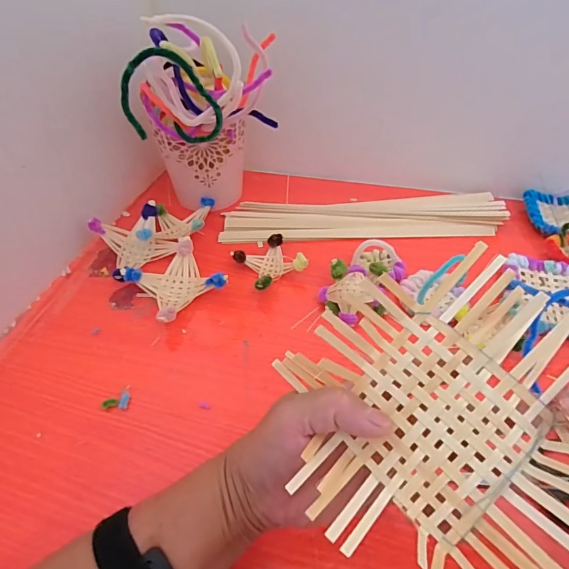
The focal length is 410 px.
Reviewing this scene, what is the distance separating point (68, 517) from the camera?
11.85 inches

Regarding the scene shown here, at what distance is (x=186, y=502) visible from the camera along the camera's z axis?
0.24 metres

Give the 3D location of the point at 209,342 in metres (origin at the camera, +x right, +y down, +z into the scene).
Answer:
(-0.075, 0.058, 0.411)

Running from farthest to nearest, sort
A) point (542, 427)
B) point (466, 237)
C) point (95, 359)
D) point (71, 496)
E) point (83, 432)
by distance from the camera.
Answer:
point (466, 237)
point (95, 359)
point (83, 432)
point (71, 496)
point (542, 427)

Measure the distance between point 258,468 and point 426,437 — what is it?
9.2 cm

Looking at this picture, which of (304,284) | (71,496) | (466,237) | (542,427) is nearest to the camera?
(542,427)

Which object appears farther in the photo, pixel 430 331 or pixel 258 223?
pixel 258 223

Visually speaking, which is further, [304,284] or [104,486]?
[304,284]

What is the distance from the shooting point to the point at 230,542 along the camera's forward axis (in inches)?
9.34

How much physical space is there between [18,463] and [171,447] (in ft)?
0.40

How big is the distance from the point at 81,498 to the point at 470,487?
27.4cm

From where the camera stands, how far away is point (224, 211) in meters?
0.55

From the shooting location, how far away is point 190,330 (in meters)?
0.42

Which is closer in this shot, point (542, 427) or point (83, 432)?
point (542, 427)

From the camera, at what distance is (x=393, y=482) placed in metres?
0.22

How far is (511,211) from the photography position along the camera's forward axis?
1.803ft

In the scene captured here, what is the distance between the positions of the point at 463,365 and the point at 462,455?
4.5 cm

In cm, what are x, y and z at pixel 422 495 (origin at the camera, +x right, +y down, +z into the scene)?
(7.0, 10.7, 21.2)

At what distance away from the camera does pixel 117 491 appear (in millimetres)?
313

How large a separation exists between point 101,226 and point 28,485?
0.27 metres

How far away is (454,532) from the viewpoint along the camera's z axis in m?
0.20

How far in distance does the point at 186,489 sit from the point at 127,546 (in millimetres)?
41

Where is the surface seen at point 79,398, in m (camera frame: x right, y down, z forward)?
(-0.184, 0.102, 0.368)
